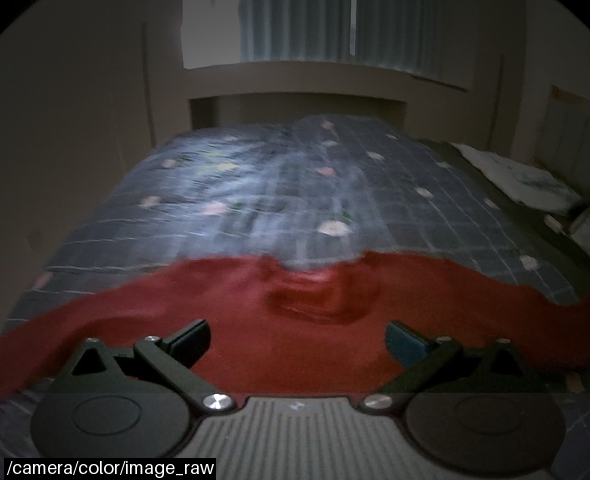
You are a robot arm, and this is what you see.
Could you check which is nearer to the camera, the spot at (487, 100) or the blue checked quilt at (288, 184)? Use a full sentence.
Comparing the spot at (487, 100) and the blue checked quilt at (288, 184), the smaller distance from the camera belongs to the blue checked quilt at (288, 184).

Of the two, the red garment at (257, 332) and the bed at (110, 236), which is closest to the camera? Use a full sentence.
Between the red garment at (257, 332) and the bed at (110, 236), the one that comes first in depth is the red garment.

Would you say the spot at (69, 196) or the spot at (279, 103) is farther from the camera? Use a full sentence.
Of the spot at (69, 196) and the spot at (279, 103), the one sitting further away is the spot at (279, 103).

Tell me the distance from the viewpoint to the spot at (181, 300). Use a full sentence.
From the viewpoint of this photo, the spot at (181, 300) is 0.295 m away.

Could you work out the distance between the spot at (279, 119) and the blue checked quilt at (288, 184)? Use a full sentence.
The estimated distance from the blue checked quilt at (288, 184) to the spot at (279, 119) is 1.468 m.

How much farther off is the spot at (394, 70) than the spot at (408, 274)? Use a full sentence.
The front-to-back separation from the spot at (408, 274) back to the spot at (394, 70) is 0.992 m.

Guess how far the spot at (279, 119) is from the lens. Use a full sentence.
The depth of the spot at (279, 119) is 1.790 m.

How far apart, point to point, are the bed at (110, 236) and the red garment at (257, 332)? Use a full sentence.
The estimated distance from the red garment at (257, 332) to the bed at (110, 236) is 0.351 m.

